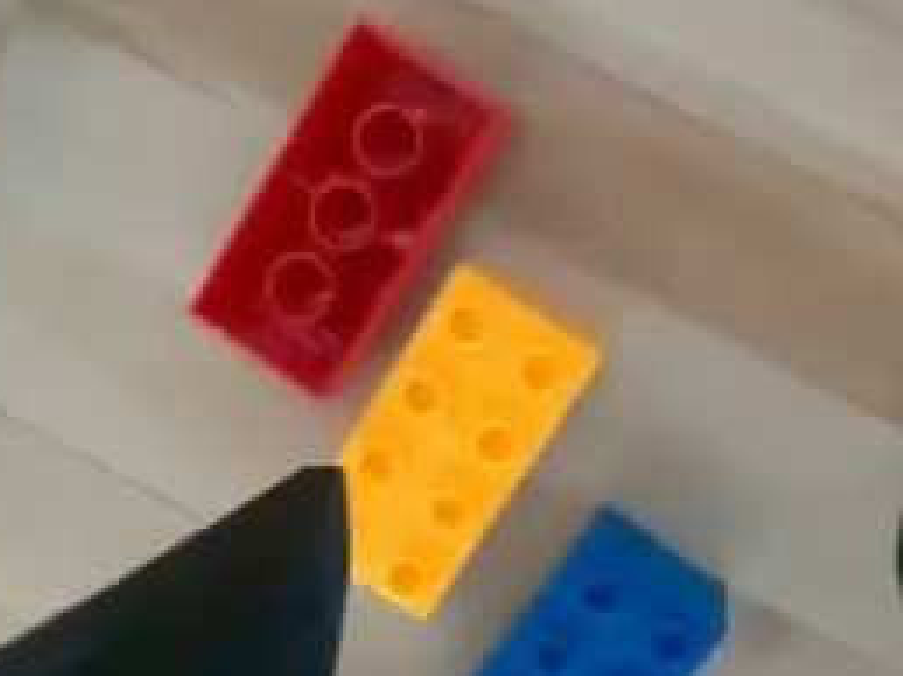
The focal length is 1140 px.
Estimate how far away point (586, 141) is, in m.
0.223
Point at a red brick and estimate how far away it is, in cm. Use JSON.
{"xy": [344, 211], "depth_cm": 22.1}
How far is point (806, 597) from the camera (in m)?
0.231
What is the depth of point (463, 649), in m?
0.246
